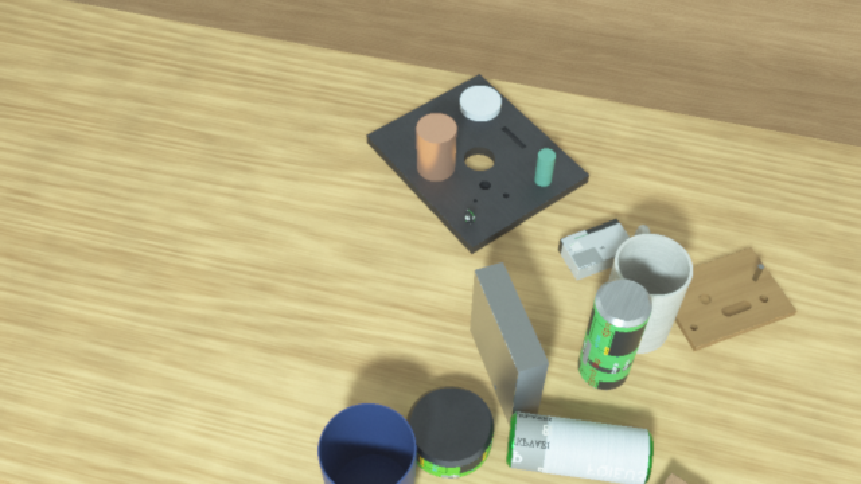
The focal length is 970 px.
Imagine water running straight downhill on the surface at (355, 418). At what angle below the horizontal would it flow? About 89°
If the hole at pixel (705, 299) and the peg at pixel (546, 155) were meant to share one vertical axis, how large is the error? About 23.0 centimetres
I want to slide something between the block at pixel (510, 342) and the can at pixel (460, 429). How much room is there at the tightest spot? About 1.8 centimetres
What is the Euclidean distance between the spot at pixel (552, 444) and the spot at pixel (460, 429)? About 8.8 centimetres
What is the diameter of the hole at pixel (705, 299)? About 1.3 centimetres
